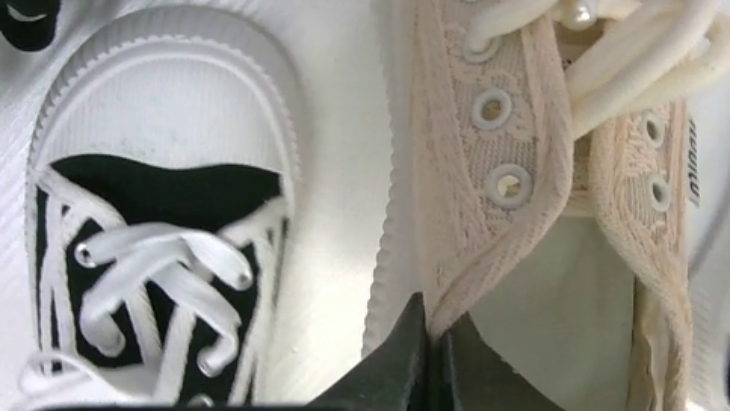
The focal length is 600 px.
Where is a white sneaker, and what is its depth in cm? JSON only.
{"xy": [163, 166], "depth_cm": 19.1}
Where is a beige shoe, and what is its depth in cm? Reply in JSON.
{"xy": [549, 38], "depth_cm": 12.5}
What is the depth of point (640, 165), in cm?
13.3
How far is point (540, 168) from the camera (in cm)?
12.0
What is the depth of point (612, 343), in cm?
15.4
